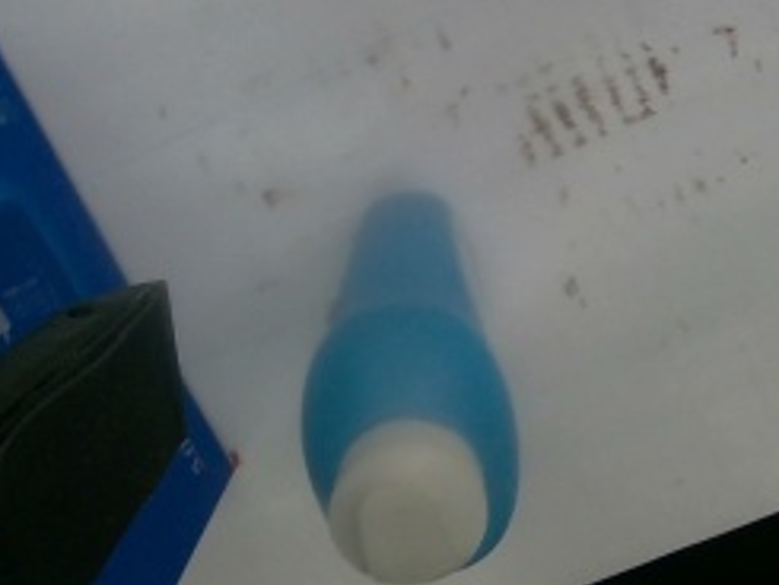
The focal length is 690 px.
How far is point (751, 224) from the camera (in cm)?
32.2
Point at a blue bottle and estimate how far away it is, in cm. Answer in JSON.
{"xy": [408, 421], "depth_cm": 14.9}
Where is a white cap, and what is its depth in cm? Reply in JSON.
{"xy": [408, 491], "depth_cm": 13.6}
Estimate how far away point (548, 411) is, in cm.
34.4
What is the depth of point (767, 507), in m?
0.364
